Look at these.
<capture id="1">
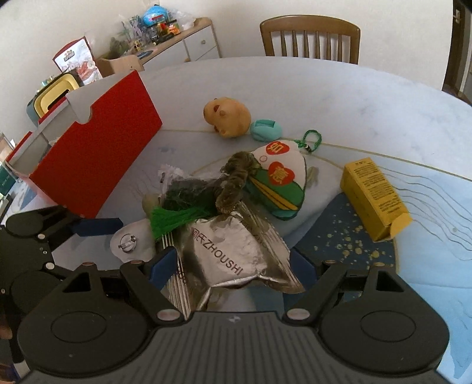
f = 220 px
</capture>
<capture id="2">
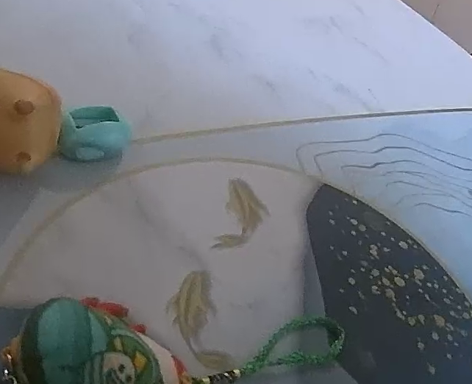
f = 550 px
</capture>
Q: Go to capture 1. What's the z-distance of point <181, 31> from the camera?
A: 85.1 cm.
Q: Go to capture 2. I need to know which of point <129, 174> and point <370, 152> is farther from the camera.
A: Point <370, 152>.
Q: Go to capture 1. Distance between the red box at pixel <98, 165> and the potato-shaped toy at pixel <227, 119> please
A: 17.3 cm.
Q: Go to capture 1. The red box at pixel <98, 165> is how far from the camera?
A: 24.2 cm.
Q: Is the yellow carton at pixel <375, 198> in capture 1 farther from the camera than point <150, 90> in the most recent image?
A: No.
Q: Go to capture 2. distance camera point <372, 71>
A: 44.4 cm.
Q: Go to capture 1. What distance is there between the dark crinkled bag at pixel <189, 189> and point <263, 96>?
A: 23.6 cm.
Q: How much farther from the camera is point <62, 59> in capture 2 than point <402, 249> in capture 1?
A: 18.4 cm.
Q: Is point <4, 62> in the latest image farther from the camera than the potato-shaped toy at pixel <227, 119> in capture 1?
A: Yes.
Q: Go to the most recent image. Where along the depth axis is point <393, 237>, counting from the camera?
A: 29.6 cm.
